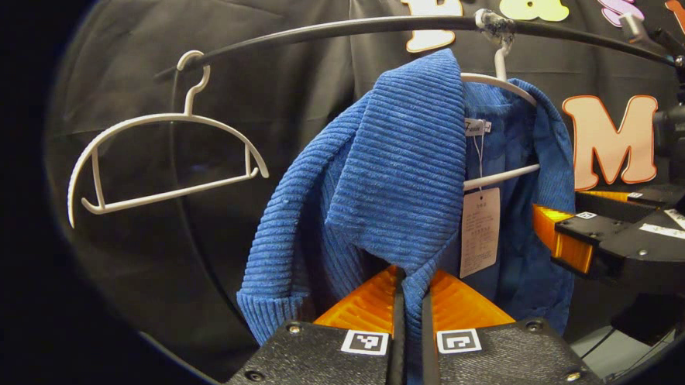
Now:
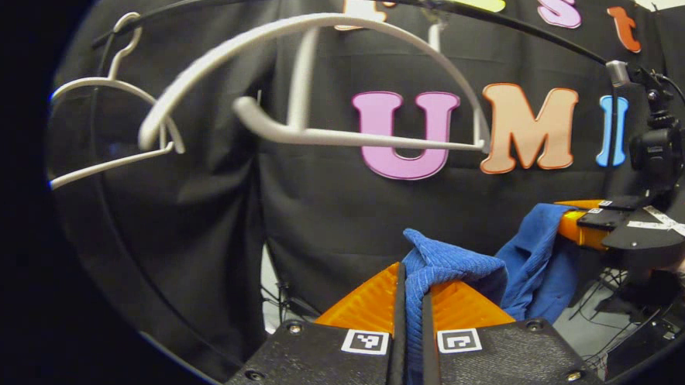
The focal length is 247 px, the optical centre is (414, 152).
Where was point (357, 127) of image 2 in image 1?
hidden
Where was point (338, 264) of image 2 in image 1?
hidden
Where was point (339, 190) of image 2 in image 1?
hidden
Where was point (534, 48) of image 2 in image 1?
[606, 55]
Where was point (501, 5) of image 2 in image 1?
[565, 11]
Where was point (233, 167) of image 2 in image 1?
hidden
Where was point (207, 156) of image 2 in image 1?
hidden
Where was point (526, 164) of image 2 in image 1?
[609, 179]
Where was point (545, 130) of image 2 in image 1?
[628, 142]
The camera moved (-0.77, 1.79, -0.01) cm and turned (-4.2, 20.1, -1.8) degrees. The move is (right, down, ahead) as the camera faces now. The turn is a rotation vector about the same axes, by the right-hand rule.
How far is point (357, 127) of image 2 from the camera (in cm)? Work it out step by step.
In image 1: hidden, so can't triangulate
Depth: about 70.7 cm
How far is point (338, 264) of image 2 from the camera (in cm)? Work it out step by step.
In image 1: hidden, so can't triangulate
Depth: about 73.2 cm
